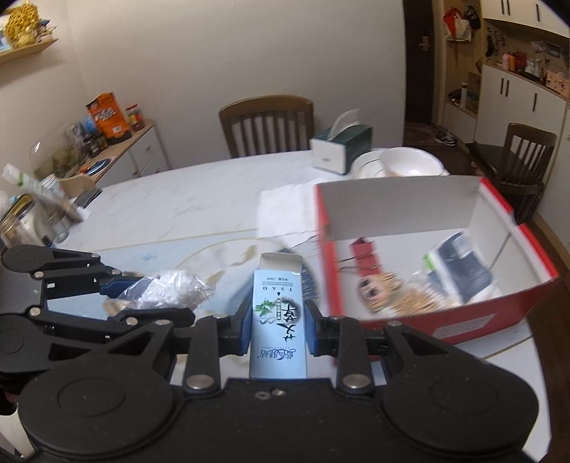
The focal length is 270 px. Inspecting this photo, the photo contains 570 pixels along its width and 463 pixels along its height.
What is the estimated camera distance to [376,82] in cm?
105.3

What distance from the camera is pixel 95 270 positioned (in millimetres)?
157

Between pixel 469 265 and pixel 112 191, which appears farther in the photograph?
pixel 112 191

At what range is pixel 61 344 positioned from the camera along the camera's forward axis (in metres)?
0.091

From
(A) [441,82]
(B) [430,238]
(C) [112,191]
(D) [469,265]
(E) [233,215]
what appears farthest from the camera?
(A) [441,82]

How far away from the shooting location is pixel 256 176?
23.58 inches

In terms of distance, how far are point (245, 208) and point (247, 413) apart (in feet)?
1.586

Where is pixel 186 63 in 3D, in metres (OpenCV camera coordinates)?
(-0.437, -0.841, 0.975)

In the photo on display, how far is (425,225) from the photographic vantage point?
391 mm

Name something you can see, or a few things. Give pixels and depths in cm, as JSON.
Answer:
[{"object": "pale blue carton", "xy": [278, 321], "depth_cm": 13.3}, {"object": "green tissue box", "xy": [342, 146], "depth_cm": 50.8}, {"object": "red cardboard box", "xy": [427, 321], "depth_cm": 19.8}, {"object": "red binder clip", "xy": [363, 256], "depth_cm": 33.5}, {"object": "tiger-striped plush toy", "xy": [395, 296], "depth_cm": 29.8}, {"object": "dark packet", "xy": [459, 264], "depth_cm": 27.8}]

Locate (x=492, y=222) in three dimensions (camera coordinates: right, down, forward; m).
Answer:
(0.324, -0.032, 0.308)

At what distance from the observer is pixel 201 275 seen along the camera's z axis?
40.2 cm

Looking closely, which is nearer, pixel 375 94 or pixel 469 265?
pixel 469 265

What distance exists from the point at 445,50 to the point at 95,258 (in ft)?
10.670

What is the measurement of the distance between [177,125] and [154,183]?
70.7 cm

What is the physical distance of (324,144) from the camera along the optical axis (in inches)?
21.03

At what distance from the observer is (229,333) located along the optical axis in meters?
0.100

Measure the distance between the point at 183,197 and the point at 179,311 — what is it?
0.479 m
